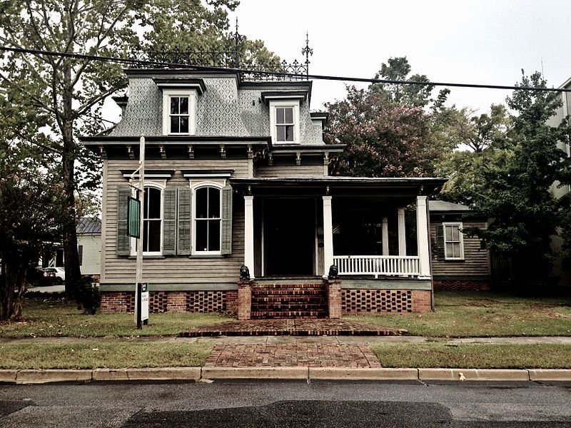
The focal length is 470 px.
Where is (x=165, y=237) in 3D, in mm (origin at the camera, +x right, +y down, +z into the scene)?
(-3916, 760, 15344)

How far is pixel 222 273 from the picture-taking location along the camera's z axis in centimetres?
1536

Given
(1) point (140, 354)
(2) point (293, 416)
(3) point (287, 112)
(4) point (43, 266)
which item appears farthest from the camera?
(4) point (43, 266)

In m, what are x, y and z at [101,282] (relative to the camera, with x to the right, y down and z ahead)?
(-5.98, 2.24, 15.24)

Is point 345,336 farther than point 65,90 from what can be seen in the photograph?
No

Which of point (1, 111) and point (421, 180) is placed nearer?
point (421, 180)

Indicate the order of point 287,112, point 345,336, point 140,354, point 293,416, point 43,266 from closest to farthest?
point 293,416
point 140,354
point 345,336
point 287,112
point 43,266

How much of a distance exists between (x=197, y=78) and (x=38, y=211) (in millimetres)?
7186

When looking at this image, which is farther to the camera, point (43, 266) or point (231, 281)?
point (43, 266)

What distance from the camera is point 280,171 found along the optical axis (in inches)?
679

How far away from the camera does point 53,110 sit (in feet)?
68.0

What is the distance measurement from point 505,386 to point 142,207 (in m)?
8.97

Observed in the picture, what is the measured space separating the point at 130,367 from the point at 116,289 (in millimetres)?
8367

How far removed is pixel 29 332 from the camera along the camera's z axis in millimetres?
10664

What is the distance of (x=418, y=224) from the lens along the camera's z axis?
47.8 feet

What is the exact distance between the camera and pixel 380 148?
25.7 meters

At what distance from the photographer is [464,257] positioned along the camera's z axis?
918 inches

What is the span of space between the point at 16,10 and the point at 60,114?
14.4 feet

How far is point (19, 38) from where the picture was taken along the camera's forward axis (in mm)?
20500

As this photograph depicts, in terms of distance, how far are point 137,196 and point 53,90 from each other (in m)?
8.39

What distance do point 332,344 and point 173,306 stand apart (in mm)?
7350

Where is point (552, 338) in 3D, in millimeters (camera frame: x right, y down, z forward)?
(5676, 2645, 9945)

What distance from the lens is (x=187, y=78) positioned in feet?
52.6
